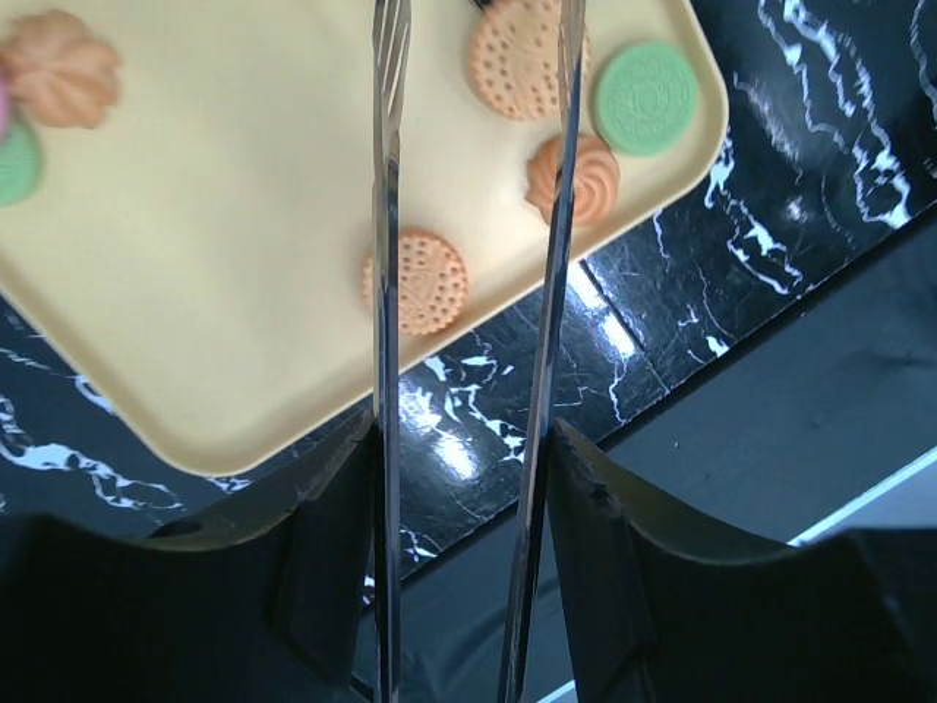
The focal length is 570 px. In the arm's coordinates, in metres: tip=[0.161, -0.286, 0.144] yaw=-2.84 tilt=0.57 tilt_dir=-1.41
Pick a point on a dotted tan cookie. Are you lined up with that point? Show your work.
Dotted tan cookie: at (434, 277)
Spot straight below the gripper: (442, 322)
Offset right in the image ≈ -0.004 m
Offset up in the image ≈ 0.020 m
Image right, in the arm's axes = (cos(yaw), sin(yaw)) = (cos(-2.84), sin(-2.84)) = (-0.955, -0.297)
Image up, in the arm's axes = (-sin(yaw), cos(yaw)) = (0.297, -0.955)
Move = offset right × image right + offset up × image up = -0.004 × (-0.955, -0.297) + 0.020 × (0.297, -0.955) = (0.010, -0.018) m
New position = tip + move = (0.161, -0.286) + (0.010, -0.018) = (0.171, -0.304) m
Distance to move = √(0.010² + (-0.018)²) = 0.021 m
Lined up (within 0.02 m)? 0.021 ≥ 0.02, so no
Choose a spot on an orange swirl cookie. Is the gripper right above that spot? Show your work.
Orange swirl cookie: at (56, 66)
Spot straight below the gripper: (442, 322)
Offset right in the image ≈ -0.149 m
Offset up in the image ≈ 0.103 m
Image right, in the arm's axes = (cos(yaw), sin(yaw)) = (cos(-2.84), sin(-2.84)) = (-0.955, -0.297)
Image up, in the arm's axes = (-sin(yaw), cos(yaw)) = (0.297, -0.955)
Move = offset right × image right + offset up × image up = -0.149 × (-0.955, -0.297) + 0.103 × (0.297, -0.955) = (0.173, -0.054) m
New position = tip + move = (0.161, -0.286) + (0.173, -0.054) = (0.334, -0.340) m
Distance to move = √(0.173² + (-0.054)²) = 0.181 m
Lined up (within 0.02 m)? 0.181 ≥ 0.02, so no
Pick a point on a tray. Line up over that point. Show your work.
Tray: at (183, 255)
Spot straight below the gripper: (442, 322)
Offset right in the image ≈ -0.116 m
Offset up in the image ≈ 0.029 m
Image right, in the arm's axes = (cos(yaw), sin(yaw)) = (cos(-2.84), sin(-2.84)) = (-0.955, -0.297)
Image up, in the arm's axes = (-sin(yaw), cos(yaw)) = (0.297, -0.955)
Move = offset right × image right + offset up × image up = -0.116 × (-0.955, -0.297) + 0.029 × (0.297, -0.955) = (0.119, 0.007) m
New position = tip + move = (0.161, -0.286) + (0.119, 0.007) = (0.280, -0.279) m
Distance to move = √(0.119² + 0.007²) = 0.119 m
Lined up before the move (within 0.02 m)? 0.119 ≥ 0.02, so no
